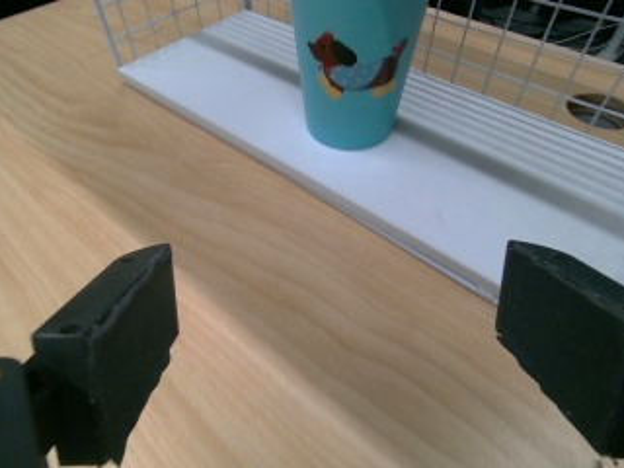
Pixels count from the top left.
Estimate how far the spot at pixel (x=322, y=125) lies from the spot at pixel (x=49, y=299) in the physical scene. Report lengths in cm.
about 19.1 cm
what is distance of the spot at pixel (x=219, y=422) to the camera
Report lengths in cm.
about 18.6 cm
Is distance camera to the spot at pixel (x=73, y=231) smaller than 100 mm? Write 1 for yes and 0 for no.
0
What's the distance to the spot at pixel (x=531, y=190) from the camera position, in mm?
about 261 mm
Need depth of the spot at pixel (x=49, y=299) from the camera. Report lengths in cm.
about 22.6 cm
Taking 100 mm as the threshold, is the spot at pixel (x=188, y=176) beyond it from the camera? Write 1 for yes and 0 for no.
1
